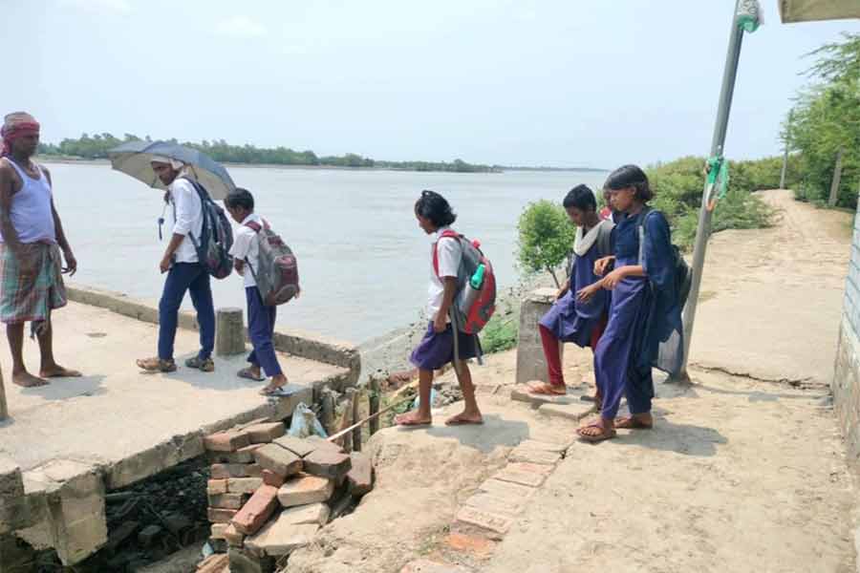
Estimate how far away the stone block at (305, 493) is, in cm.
381.8
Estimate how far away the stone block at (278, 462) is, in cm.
400.8
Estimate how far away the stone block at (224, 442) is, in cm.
477.7
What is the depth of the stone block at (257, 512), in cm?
380.3
